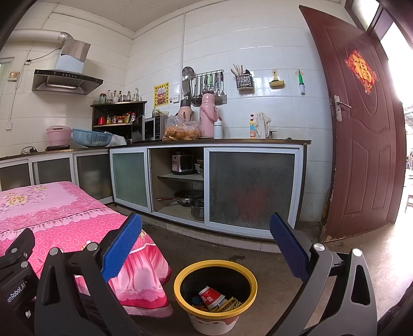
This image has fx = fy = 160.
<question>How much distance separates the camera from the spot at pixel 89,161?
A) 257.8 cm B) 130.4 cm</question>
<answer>B</answer>
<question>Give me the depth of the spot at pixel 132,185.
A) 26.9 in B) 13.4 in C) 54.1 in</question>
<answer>C</answer>
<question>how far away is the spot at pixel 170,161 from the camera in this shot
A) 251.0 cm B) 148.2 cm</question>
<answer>B</answer>
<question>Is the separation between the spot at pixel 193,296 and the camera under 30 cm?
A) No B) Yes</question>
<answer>A</answer>
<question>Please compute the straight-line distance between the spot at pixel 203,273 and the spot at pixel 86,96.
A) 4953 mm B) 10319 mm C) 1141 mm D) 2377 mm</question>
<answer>D</answer>
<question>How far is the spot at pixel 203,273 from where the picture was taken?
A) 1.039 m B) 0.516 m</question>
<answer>B</answer>
